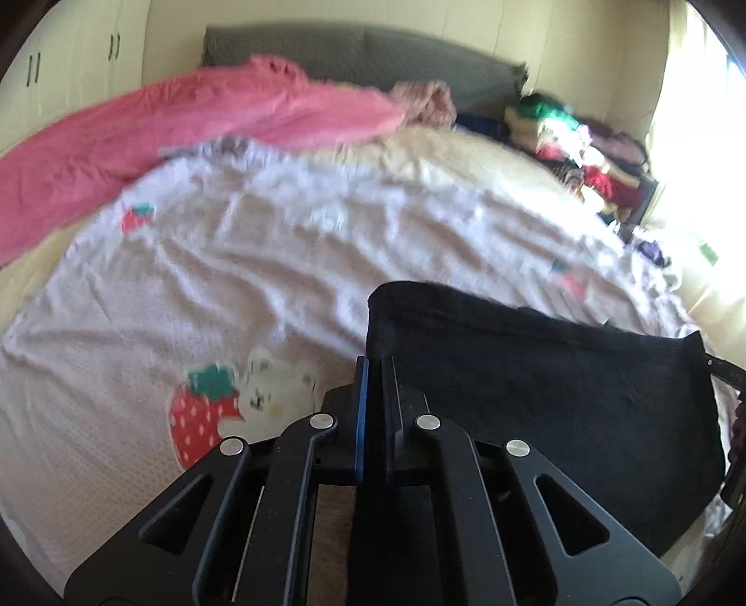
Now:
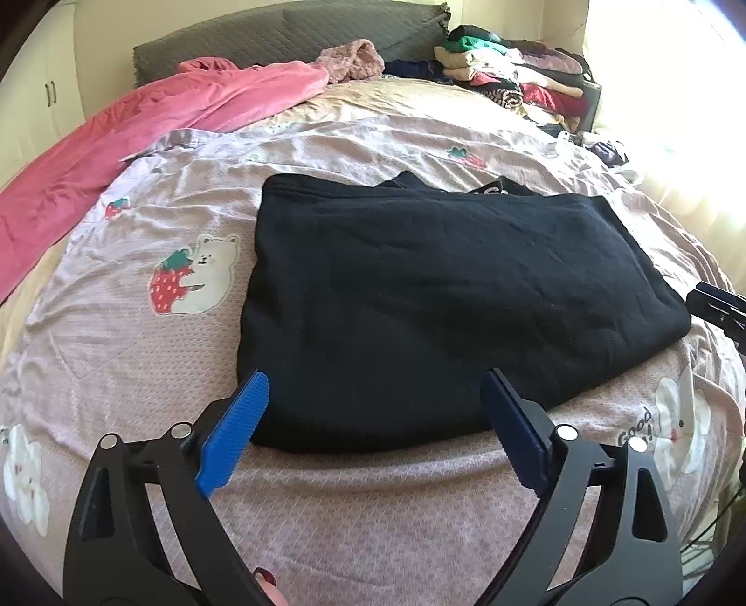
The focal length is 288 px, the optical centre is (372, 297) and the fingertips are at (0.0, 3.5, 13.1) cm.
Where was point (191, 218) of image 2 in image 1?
[237, 298]
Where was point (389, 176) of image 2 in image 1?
[503, 299]
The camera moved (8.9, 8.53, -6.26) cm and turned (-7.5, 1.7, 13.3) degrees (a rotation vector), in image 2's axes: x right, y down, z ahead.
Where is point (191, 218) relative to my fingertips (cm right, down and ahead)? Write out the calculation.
In image 1: (237, 298)
Lens distortion: too large to triangulate
Estimated depth ≈ 25.5 cm
Right of the camera ≈ -19.4 cm
Down from the camera ≈ -8.4 cm
Offset = (right, down, depth) - fingertips = (-19.4, -8.4, 25.5) - (0.0, 3.5, 13.1) = (-19.4, -11.9, 12.4) cm
Between the fingers? no
